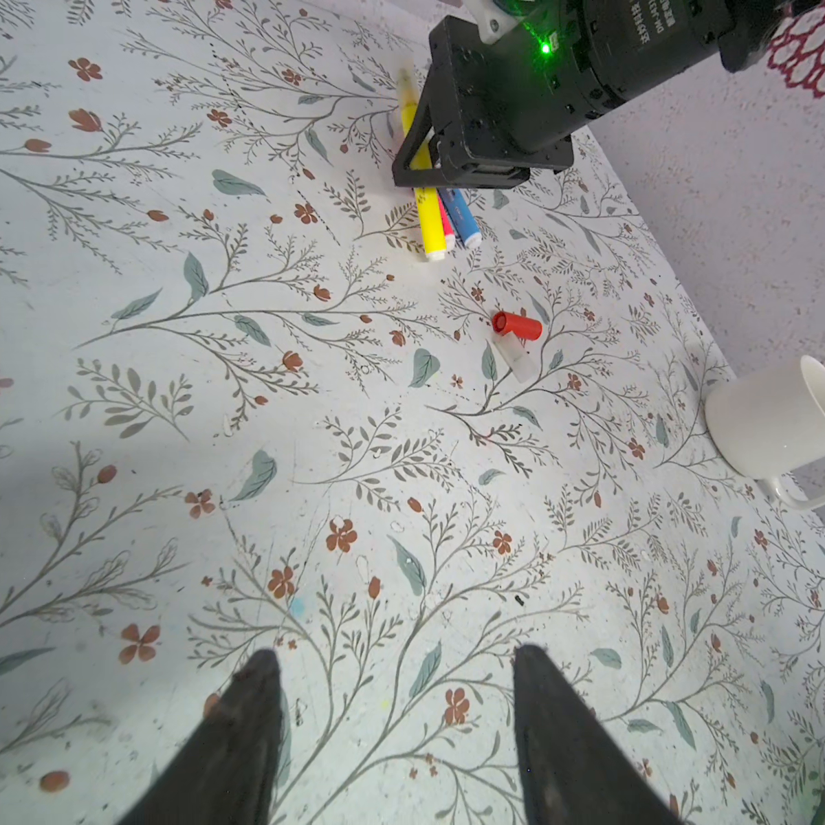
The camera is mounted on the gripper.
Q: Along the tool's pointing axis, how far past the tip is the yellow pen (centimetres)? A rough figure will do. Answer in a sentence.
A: The forward offset of the yellow pen from the gripper's fingertips along the tool axis is 31 centimetres.
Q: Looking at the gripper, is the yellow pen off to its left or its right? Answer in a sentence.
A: To grasp the yellow pen, the jaws have to slide right.
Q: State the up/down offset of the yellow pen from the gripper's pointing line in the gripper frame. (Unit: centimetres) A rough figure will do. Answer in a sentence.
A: Relative to where the jaws point in the wrist view, the yellow pen is 6 centimetres up.
